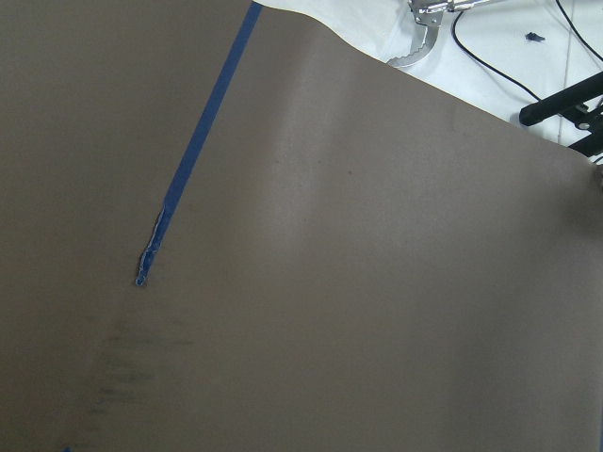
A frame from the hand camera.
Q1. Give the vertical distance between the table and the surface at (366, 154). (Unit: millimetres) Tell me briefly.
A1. Its height is 0 mm.

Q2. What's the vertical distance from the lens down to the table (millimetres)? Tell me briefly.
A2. The camera is at 312 mm.

